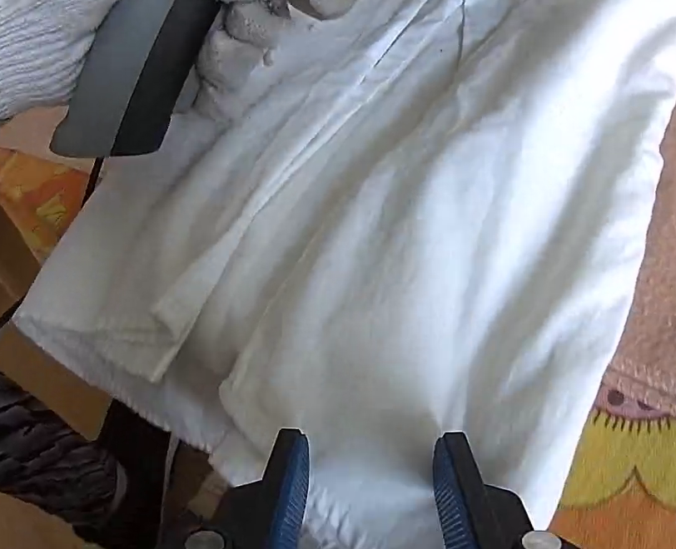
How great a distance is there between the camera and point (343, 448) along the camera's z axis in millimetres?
128

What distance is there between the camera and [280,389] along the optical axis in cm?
14.7

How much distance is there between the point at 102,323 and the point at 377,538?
140 millimetres

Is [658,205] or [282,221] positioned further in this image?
[282,221]

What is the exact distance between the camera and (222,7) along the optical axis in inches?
6.34

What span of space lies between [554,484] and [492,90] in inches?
5.75

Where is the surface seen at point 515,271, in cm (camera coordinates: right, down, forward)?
(5.0, -0.1, 13.8)

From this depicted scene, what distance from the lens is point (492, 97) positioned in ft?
0.599

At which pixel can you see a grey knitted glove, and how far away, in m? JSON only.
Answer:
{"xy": [96, 9], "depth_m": 0.130}

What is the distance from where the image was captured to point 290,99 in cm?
22.4

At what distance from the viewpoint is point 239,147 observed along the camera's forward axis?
0.210 m

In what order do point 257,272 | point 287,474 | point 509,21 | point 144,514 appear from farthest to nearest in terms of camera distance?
1. point 144,514
2. point 509,21
3. point 257,272
4. point 287,474

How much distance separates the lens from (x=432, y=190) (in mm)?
156

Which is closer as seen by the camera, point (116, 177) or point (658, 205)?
point (658, 205)

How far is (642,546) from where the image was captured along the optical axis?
0.095 metres

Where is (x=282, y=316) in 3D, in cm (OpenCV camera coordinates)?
(-1.7, 1.3, 15.6)

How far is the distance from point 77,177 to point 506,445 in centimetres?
30.4

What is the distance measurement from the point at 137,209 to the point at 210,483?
383mm
